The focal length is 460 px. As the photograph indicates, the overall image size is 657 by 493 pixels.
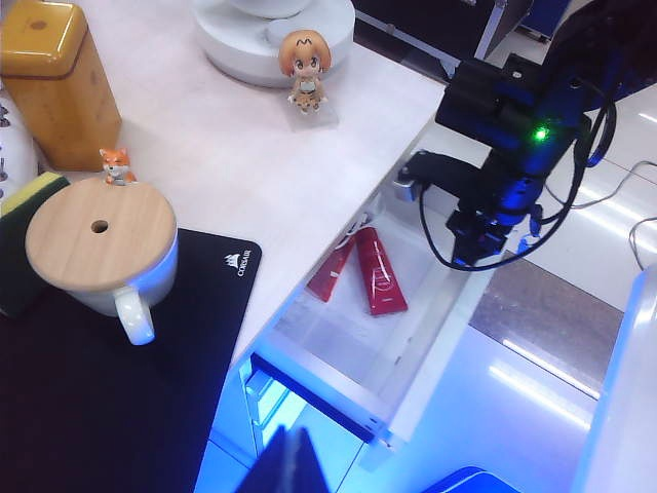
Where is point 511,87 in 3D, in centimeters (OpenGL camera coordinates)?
(13.6, 12.5, -36.6)

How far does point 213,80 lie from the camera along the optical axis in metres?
0.580

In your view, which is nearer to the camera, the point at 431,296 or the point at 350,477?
the point at 431,296

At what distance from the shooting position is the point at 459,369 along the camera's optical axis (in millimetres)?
1180

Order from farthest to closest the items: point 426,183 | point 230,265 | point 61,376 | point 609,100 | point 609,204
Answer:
point 609,204, point 426,183, point 230,265, point 61,376, point 609,100

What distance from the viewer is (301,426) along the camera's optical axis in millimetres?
1063

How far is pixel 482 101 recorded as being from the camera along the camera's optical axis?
379mm

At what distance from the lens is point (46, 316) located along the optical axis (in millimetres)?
393

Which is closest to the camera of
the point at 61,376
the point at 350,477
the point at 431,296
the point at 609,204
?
the point at 61,376

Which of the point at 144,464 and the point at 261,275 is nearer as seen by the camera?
the point at 144,464

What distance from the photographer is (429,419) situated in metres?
1.105

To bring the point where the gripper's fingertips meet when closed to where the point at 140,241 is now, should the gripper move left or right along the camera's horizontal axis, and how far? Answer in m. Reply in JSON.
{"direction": "left", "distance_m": 0.138}

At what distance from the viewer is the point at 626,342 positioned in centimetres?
44.9

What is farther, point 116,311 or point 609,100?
point 116,311

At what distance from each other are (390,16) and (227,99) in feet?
4.585

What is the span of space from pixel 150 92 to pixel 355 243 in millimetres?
320

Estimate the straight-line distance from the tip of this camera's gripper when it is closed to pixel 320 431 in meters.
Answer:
1.042

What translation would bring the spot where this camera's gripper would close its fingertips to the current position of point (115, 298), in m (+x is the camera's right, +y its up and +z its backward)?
(-0.153, 0.001, -0.247)

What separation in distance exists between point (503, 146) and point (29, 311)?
1.387 ft

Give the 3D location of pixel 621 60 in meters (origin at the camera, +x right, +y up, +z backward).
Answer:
(0.185, 0.122, -0.304)

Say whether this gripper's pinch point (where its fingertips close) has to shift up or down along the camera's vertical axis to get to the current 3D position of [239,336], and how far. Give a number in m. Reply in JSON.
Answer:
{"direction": "down", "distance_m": 0.039}

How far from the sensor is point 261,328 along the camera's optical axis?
0.413 meters

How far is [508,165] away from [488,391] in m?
0.889

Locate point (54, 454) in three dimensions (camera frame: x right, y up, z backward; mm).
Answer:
(-205, -150, -338)

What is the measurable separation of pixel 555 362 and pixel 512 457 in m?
0.288

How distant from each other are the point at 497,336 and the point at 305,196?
3.029 ft

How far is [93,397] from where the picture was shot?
36.2 centimetres
